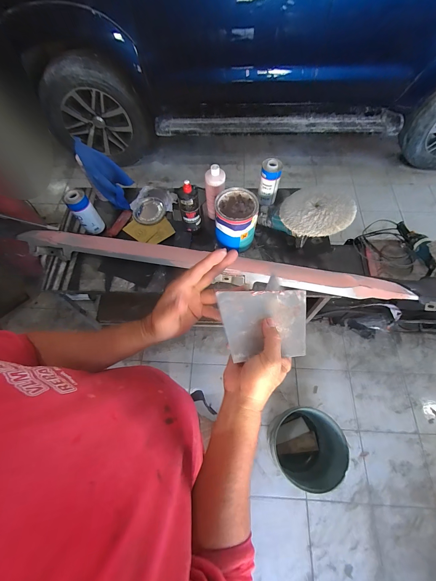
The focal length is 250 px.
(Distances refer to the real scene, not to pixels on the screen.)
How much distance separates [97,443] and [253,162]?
8.591 ft

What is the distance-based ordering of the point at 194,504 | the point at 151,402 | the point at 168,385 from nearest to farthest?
1. the point at 194,504
2. the point at 151,402
3. the point at 168,385

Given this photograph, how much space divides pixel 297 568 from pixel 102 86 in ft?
10.20

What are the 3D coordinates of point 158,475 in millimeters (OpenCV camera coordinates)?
(-65, 202, 272)

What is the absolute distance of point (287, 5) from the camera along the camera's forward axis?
1.87 meters

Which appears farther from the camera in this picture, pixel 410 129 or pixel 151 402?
pixel 410 129

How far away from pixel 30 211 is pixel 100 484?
188.1 centimetres

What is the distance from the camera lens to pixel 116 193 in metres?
1.14

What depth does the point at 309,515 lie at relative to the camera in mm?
1197

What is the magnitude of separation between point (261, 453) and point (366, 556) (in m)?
0.61

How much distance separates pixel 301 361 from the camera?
1.52 meters

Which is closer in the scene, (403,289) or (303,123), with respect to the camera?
(403,289)

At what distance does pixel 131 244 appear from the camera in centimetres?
105.6

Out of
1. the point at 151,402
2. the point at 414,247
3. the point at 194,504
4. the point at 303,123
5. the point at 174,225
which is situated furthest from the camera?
the point at 303,123

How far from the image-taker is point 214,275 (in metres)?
0.38

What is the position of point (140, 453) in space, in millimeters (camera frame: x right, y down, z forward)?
(-86, 182, 277)

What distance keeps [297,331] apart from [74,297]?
5.735 ft

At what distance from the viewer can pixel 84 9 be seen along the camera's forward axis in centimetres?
158.5

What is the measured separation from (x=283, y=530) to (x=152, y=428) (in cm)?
136.6

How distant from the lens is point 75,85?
1.87 m

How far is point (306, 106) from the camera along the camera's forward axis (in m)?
1.89

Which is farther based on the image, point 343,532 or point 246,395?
point 343,532

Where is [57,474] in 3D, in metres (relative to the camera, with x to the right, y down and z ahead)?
(-0.130, 0.148, 0.201)
